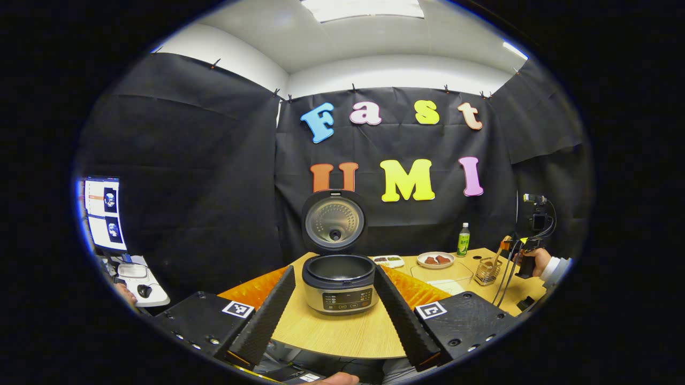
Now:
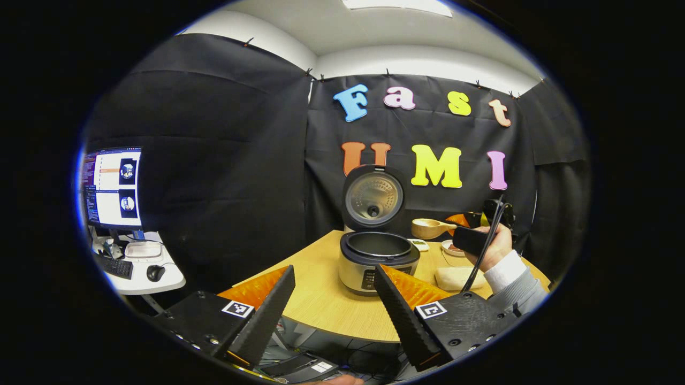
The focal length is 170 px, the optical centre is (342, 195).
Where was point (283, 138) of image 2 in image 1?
[252, 164]
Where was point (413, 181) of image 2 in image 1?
[384, 197]
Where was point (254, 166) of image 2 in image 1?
[225, 192]
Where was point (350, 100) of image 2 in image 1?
[316, 120]
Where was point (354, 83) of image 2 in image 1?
[321, 101]
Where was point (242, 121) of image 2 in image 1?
[211, 149]
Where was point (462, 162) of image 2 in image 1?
[433, 172]
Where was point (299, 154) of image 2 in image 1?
[269, 179]
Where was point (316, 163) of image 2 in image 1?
[286, 188]
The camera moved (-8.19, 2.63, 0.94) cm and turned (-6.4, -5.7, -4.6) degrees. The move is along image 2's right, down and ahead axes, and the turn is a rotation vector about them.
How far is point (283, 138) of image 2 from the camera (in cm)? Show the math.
Match in image 1: (252, 164)
Lens distortion: too large to triangulate
Depth by eye ≈ 96.1 cm
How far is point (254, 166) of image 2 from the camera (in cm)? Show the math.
Match in image 1: (225, 192)
Lens distortion: too large to triangulate
Depth by eye ≈ 82.3 cm
